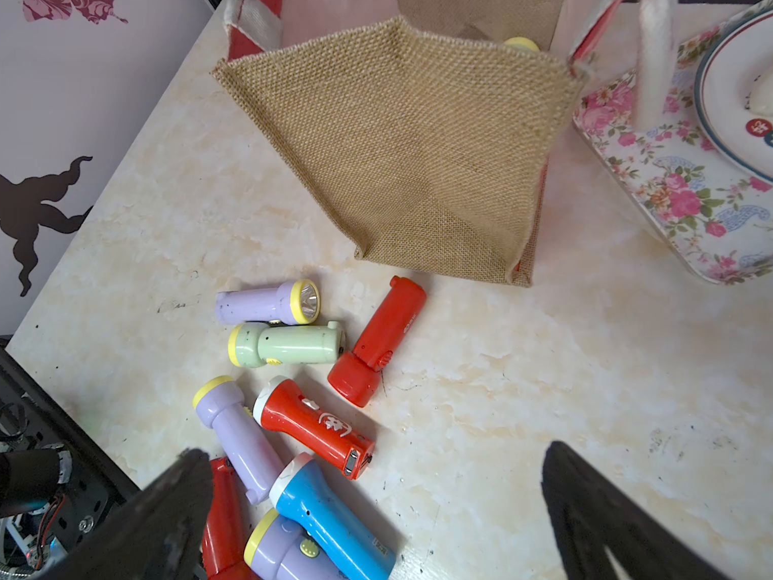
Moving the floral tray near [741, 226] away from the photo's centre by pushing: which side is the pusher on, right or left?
left
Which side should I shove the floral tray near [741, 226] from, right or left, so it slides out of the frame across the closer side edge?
left
